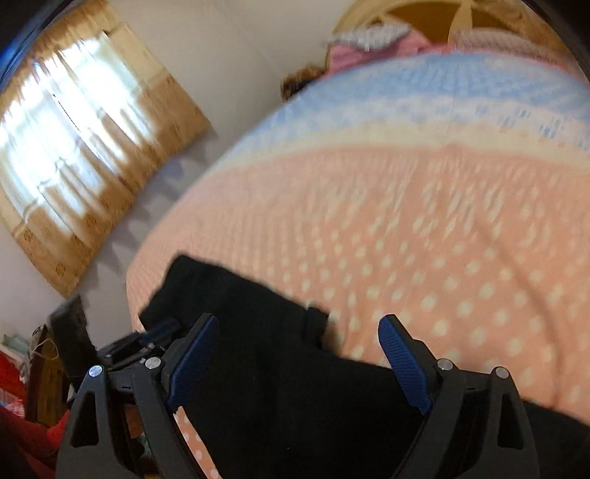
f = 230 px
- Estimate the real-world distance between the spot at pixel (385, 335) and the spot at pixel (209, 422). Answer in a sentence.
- Measured in 3D, the distance from the spot at pixel (385, 335) to the spot at pixel (209, 422) is 5.9 inches.
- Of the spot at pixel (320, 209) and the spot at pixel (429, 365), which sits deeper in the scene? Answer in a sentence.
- Of the spot at pixel (320, 209) and the spot at pixel (429, 365), the more remote from the camera is the spot at pixel (320, 209).
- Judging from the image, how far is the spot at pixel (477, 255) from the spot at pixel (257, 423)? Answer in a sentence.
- Between the spot at pixel (477, 255) and the spot at pixel (257, 423), the distance is 7.2 inches.
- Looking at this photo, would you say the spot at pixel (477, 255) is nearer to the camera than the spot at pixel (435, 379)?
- No
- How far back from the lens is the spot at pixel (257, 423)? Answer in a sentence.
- The spot at pixel (257, 423) has a depth from the camera of 4.7 inches.
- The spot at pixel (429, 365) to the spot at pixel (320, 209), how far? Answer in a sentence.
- The spot at pixel (429, 365) and the spot at pixel (320, 209) are 7.9 inches apart.
